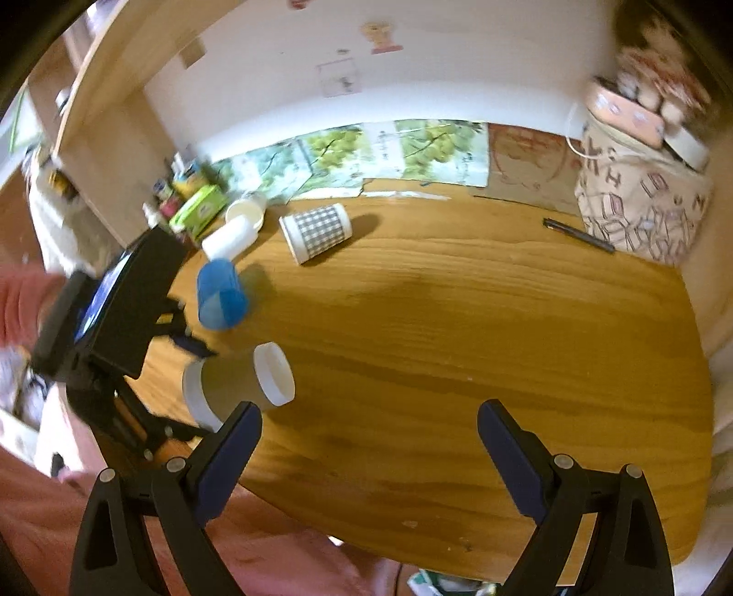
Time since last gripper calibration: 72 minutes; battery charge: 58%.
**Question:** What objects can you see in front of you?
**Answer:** I can see a wooden table with several cups, a dark pen, a printed fabric container with a doll on top, small bottles, and a black device on the left.

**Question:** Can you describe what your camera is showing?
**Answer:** My camera shows a mostly clear wooden tabletop with cups lying on the left side, pictures of greenery along the back wall, and my two black gripper fingers in the foreground.

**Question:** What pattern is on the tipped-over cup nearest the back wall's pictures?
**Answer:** A grey and white check

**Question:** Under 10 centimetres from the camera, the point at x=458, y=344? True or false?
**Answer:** false

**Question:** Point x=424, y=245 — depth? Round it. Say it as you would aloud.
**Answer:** thirty-five centimetres

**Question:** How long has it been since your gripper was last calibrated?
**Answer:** 72 minutes

